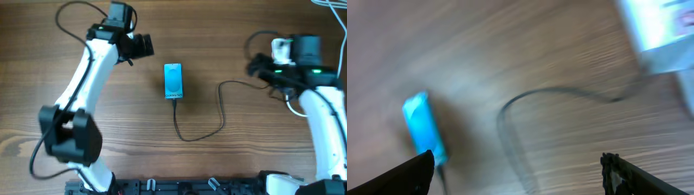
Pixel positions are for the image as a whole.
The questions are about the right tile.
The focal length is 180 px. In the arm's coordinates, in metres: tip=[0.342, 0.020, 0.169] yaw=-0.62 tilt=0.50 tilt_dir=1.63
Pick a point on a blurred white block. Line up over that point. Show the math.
Blurred white block: at (657, 26)
Going straight down, the gripper lands at: (557, 115)
Gap right in the picture ≈ 0.114 m
Gap up in the picture ≈ 0.109 m
Picture right, in the arm's axes = (cos(yaw), sin(yaw)) = (cos(-0.62), sin(-0.62)) = (0.814, -0.581)
Picture up, in the arm's axes = (-sin(yaw), cos(yaw)) = (0.581, 0.814)
Move = gap right × picture right + gap up × picture up = 0.114 × (0.814, -0.581) + 0.109 × (0.581, 0.814) = (0.156, 0.022) m
Target = tip + move = (0.342, 0.020) + (0.156, 0.022) = (0.498, 0.042) m
Distance to move = √(0.156² + 0.022²) = 0.158 m
Lined up before the move (within 0.02 m)? 0.158 ≥ 0.02, so no
